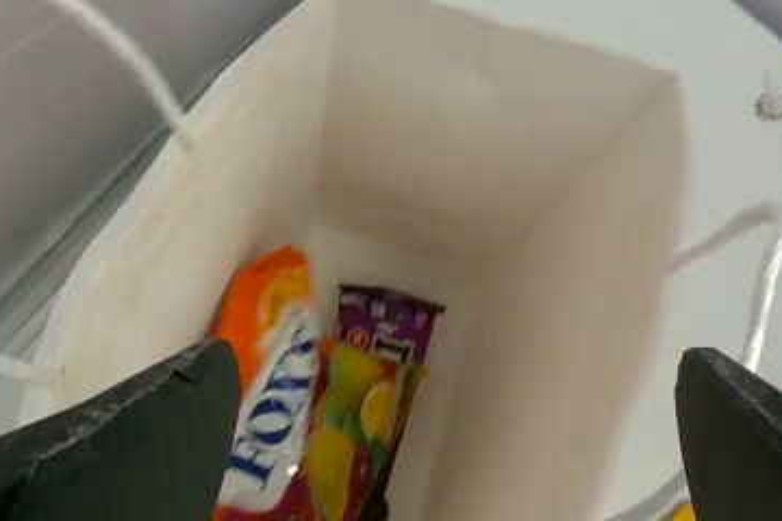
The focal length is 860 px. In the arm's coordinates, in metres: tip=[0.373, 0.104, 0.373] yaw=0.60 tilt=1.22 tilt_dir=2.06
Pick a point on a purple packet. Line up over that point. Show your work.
Purple packet: pixel (387, 320)
Going straight down, the gripper lands at: (300, 482)
Gap right in the picture ≈ 0.044 m
Gap up in the picture ≈ 0.092 m
Picture right, in the arm's axes = (cos(yaw), sin(yaw)) = (cos(0.60), sin(0.60)) = (0.825, 0.565)
Picture up, in the arm's axes = (-sin(yaw), cos(yaw)) = (-0.565, 0.825)
Move = gap right × picture right + gap up × picture up = 0.044 × (0.825, 0.565) + 0.092 × (-0.565, 0.825) = (-0.016, 0.101) m
Goal = tip + move = (0.373, 0.104) + (-0.016, 0.101) = (0.357, 0.205) m
Length of the move = √((-0.016)² + 0.101²) = 0.102 m
Lined up already (within 0.02 m)? 0.102 ≥ 0.02, so no
